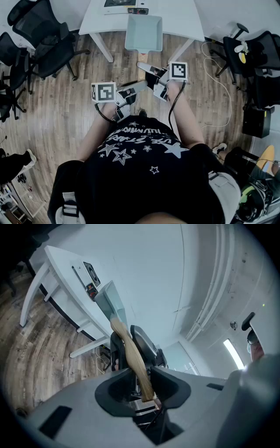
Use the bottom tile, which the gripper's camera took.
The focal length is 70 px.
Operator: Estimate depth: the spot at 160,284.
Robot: 89.6 centimeters
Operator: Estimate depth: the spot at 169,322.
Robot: 173.0 centimeters
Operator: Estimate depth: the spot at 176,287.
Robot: 100.4 centimeters
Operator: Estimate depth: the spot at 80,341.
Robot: 91.3 centimeters
